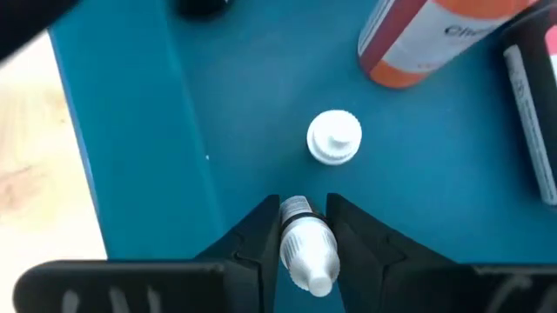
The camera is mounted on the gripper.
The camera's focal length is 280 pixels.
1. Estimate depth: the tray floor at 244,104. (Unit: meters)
That's 0.13 meters.
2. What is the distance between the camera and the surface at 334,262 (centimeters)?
The camera is 8 centimeters from the surface at 334,262.
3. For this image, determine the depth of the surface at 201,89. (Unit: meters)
0.13 meters.
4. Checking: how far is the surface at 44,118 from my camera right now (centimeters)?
Roughly 13 centimeters from the viewpoint.
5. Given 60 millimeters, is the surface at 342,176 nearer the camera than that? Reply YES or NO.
NO
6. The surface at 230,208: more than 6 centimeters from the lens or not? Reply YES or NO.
YES
